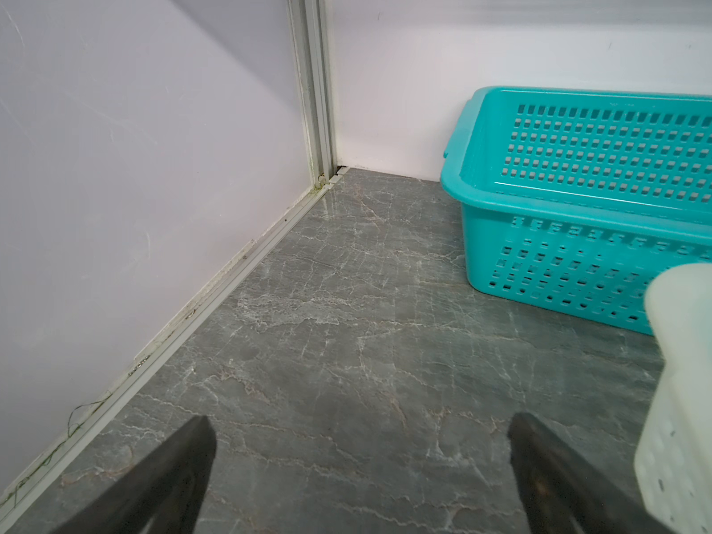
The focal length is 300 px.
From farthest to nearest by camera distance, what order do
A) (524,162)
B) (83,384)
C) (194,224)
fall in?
(524,162)
(194,224)
(83,384)

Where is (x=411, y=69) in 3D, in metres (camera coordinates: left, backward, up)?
(-0.072, -0.383, 0.238)

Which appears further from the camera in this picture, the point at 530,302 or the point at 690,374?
the point at 530,302

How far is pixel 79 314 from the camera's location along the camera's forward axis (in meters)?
0.225

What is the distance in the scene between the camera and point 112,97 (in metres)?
0.215

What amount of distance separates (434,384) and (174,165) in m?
0.278

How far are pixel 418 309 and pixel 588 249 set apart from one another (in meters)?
0.122

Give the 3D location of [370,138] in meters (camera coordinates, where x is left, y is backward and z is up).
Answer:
(-0.022, -0.457, 0.184)

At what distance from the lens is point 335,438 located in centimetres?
18.6

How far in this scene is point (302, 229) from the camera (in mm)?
355

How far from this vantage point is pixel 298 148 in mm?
436

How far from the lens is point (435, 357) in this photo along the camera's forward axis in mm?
220

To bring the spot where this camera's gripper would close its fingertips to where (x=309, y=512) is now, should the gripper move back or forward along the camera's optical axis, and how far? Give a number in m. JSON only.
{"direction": "forward", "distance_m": 0.067}

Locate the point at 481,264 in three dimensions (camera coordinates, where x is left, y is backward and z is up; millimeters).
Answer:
(-98, -234, 2)

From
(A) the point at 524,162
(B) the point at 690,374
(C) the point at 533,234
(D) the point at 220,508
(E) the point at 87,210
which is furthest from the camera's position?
(A) the point at 524,162

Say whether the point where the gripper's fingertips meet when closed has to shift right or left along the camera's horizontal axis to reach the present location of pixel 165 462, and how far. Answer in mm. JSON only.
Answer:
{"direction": "left", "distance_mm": 41}

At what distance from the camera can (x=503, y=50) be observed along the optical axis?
0.339m

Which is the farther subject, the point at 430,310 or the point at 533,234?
the point at 430,310

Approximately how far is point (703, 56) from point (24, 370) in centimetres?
61.5

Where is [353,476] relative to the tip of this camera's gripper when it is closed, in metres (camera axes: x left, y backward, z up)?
(0.000, -0.076, -0.061)

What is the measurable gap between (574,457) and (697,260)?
6.53 inches

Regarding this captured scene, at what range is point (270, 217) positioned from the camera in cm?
41.1

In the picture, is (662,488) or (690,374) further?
(662,488)

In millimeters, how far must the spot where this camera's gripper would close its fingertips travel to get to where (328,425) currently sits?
109

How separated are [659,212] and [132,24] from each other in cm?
52.7

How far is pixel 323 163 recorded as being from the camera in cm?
48.7

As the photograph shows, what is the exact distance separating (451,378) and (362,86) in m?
0.378
